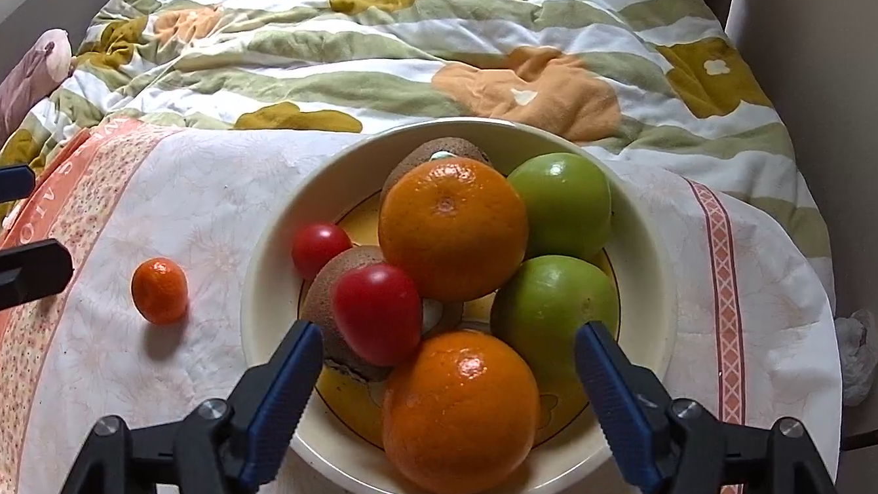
the small red tomato seen at [378, 308] how wide
Give it in cm. No need to be exact. Leave out the unit. 3
Tell me the distance between the large orange seen at [462, 406] and the small red tomato seen at [378, 308]. Give it in cm. No need to be exact. Leave out the unit. 4
Estimate how far from the lens the small red tomato seen at [378, 308] is. Give it in cm. No need to be exact. Leave out the unit. 13
